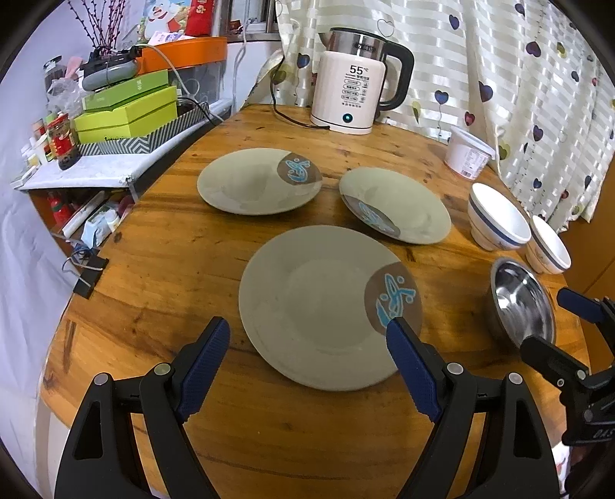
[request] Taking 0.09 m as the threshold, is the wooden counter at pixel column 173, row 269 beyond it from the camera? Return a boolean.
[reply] true
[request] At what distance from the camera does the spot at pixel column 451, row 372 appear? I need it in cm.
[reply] About 6.6 cm from the camera.
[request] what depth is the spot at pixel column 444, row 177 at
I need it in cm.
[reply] 39.0 cm, roughly.
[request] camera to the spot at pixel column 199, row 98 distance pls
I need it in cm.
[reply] Its depth is about 49.0 cm.
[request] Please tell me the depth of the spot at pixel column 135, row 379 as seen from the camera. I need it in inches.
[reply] 2.4 in, roughly.
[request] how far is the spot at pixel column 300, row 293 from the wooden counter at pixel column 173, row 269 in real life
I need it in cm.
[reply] Close to 11.8 cm.
